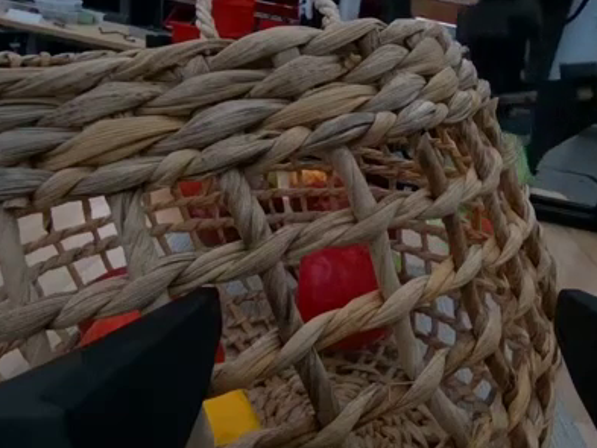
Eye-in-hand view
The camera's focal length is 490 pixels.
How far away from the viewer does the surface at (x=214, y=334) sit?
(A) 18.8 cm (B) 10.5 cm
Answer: B
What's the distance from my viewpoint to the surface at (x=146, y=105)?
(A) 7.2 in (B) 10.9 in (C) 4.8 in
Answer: C
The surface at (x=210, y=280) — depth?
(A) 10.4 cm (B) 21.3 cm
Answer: A
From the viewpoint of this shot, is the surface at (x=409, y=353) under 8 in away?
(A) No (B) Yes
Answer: B
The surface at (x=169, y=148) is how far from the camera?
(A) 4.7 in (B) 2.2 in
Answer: A
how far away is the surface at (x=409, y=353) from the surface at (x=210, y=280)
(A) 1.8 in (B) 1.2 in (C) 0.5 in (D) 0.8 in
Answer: A
